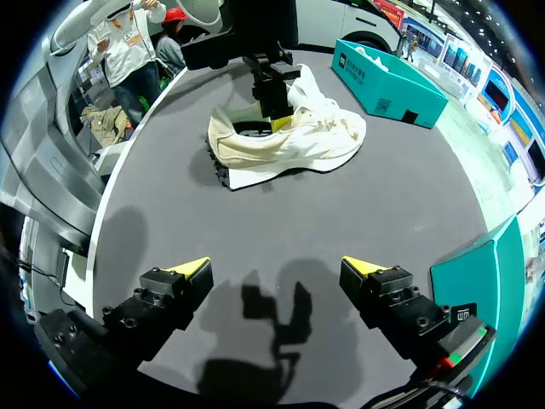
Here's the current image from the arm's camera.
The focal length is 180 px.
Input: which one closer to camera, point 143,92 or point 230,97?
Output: point 230,97
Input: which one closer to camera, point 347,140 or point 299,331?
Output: point 299,331
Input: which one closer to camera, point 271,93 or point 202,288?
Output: point 202,288
